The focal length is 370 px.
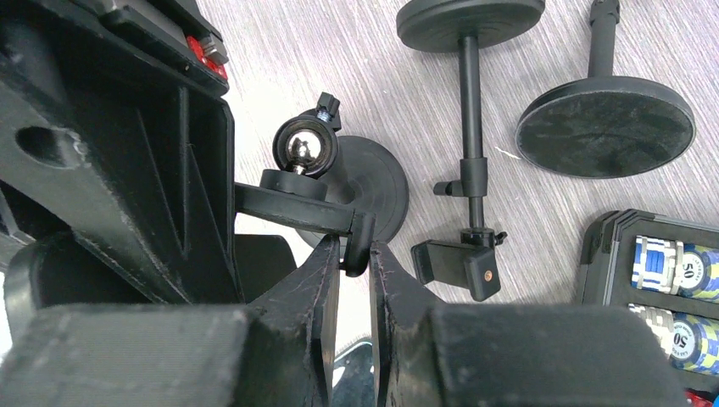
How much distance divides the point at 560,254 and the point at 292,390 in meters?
0.33

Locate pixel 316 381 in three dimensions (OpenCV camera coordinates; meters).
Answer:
(-0.009, 0.036, 0.074)

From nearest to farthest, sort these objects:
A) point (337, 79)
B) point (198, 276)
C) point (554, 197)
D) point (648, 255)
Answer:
1. point (198, 276)
2. point (648, 255)
3. point (554, 197)
4. point (337, 79)

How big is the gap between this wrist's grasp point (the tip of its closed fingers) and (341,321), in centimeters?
21.0

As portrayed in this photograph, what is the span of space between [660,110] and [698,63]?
6.41 inches

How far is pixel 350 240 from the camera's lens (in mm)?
133

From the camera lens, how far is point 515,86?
0.34 m

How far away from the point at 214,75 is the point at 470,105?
22.7cm

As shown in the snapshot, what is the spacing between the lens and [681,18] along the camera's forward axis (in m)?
0.33

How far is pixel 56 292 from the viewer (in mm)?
73

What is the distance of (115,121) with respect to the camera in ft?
0.30

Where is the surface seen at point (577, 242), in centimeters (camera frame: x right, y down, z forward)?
(19.4, 3.4, 32.7)

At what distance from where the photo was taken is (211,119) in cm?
12.1

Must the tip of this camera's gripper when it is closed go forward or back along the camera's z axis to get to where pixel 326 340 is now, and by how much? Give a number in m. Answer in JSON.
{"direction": "back", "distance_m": 0.059}

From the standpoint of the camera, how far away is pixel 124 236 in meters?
0.08

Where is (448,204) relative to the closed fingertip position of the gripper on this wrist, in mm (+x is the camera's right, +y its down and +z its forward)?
(83, -17, 189)

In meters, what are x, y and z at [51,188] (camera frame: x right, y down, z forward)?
(-0.060, -0.003, 0.070)

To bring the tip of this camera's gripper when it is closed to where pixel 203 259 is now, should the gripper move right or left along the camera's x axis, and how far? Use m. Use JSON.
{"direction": "left", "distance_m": 0.043}

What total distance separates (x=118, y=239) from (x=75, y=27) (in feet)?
0.14

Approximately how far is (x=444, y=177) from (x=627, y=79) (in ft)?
0.50

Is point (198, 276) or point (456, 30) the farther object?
point (456, 30)

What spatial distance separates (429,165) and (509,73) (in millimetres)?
116

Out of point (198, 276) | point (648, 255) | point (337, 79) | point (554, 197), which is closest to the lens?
point (198, 276)

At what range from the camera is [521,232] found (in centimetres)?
33.1

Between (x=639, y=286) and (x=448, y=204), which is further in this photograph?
(x=448, y=204)

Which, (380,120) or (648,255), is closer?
(648,255)

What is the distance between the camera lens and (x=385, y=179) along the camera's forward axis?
0.33 meters
